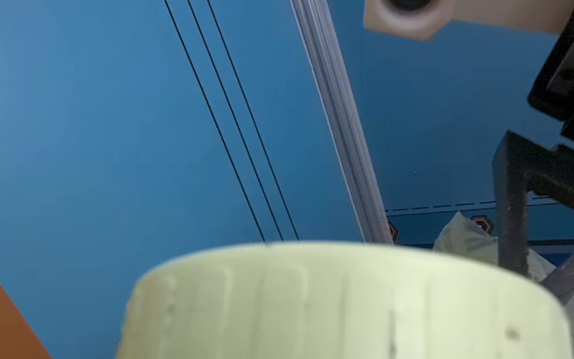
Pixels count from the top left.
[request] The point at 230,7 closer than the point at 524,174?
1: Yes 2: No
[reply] 2
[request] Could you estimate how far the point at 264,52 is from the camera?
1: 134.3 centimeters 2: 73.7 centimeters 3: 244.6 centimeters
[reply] 2
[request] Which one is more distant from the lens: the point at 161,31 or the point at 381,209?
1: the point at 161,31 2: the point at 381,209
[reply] 2
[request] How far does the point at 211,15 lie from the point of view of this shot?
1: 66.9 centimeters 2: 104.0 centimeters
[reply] 1
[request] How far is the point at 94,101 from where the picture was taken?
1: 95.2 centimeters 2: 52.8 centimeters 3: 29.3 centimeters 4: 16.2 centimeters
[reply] 2
